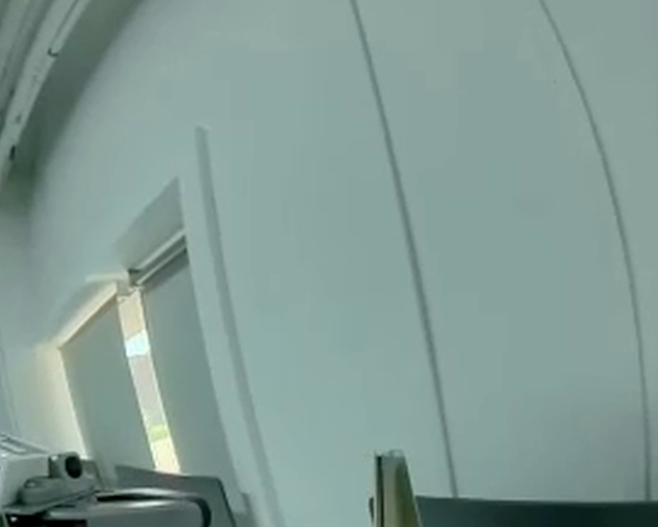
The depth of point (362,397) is 62.3 centimetres.
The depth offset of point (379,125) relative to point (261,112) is -18.8 centimetres.
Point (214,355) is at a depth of 85.3 centimetres.
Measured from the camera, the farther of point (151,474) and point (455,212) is point (151,474).
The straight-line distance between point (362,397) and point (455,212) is 35.0 centimetres.
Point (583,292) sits 43.3 centimetres from the camera.
